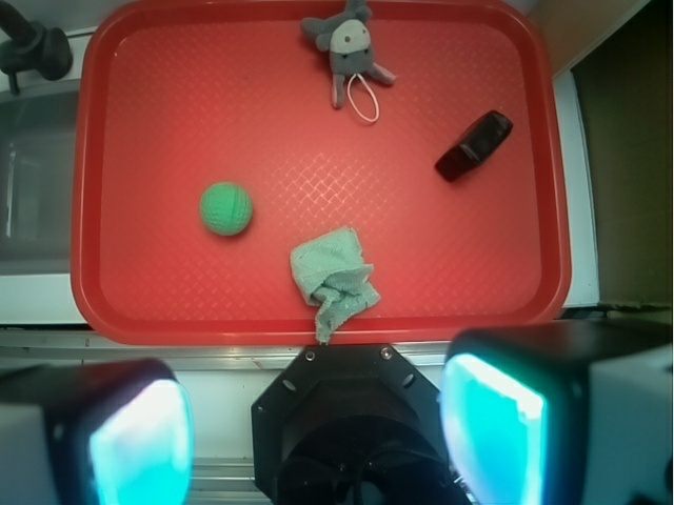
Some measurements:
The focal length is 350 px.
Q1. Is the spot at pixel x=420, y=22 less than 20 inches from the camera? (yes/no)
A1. yes

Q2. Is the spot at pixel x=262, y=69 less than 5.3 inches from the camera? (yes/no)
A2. no

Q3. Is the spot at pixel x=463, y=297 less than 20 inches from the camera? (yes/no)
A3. yes

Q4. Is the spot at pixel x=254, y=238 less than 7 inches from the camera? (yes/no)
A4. no

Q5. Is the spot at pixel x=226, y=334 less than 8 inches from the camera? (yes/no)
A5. no

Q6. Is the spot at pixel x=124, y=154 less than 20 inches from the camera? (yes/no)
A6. yes

